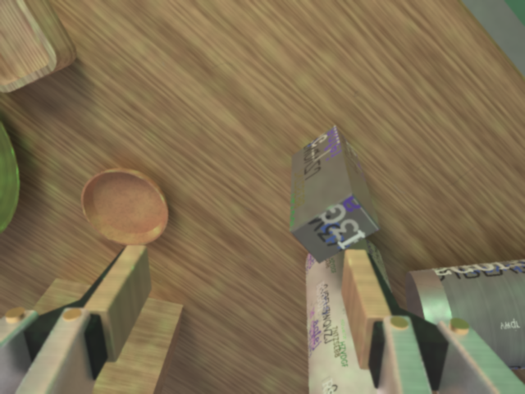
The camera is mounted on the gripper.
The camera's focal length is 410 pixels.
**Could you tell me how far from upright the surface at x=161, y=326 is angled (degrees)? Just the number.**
0

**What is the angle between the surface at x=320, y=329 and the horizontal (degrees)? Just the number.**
90

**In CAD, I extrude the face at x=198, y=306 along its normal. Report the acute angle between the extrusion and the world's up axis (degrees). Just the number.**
0

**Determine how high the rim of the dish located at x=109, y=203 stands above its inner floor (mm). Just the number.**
9

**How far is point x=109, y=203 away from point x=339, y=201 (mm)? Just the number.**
174

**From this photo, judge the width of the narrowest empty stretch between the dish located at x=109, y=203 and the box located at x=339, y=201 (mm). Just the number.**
86

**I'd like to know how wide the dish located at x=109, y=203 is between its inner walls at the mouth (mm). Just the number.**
55

